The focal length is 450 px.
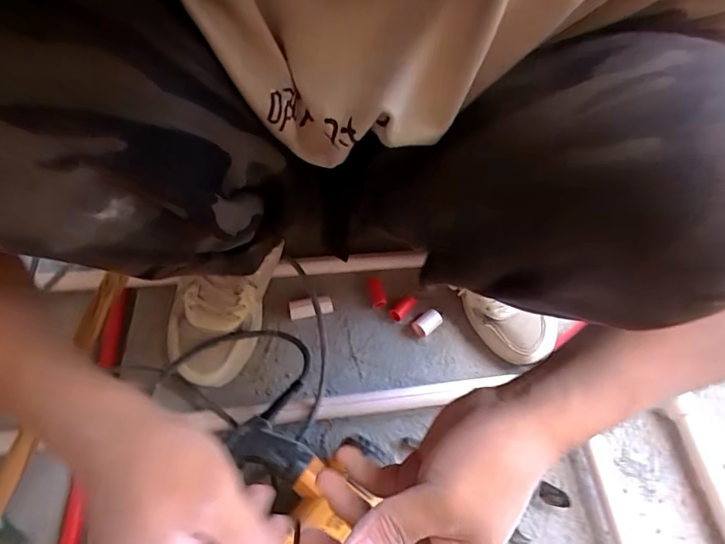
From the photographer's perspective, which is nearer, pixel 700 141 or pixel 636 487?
pixel 700 141

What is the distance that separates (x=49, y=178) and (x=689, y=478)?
69.2cm

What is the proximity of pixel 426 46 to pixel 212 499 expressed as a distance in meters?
0.24

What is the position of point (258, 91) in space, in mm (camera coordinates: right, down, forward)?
(-55, -96, 241)

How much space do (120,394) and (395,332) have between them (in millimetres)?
413

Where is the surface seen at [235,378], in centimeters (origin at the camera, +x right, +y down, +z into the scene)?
(-16.2, 13.6, 57.5)

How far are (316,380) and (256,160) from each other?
391mm

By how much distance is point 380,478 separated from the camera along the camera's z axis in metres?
0.30

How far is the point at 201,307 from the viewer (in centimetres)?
55.3

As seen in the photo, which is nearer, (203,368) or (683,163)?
(683,163)

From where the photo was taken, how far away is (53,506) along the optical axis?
0.50 metres

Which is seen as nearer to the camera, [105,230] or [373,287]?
[105,230]

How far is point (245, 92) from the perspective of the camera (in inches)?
9.35

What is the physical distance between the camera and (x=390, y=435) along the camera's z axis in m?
0.55

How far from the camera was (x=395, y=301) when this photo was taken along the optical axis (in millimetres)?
639

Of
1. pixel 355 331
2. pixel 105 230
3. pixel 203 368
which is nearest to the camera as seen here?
pixel 105 230

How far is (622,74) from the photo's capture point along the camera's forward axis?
17.8 cm

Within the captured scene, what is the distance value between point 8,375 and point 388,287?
0.47m

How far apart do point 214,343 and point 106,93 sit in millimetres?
402

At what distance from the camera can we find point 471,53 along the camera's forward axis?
214 mm

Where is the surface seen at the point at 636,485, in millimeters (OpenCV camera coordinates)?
(331, 258, 544)

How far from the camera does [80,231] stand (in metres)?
0.20

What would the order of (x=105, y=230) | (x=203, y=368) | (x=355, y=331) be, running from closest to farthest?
(x=105, y=230)
(x=203, y=368)
(x=355, y=331)
